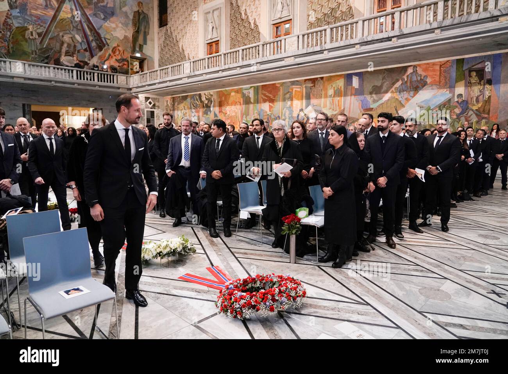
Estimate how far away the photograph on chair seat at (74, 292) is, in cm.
254.3
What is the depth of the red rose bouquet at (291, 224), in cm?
446.5
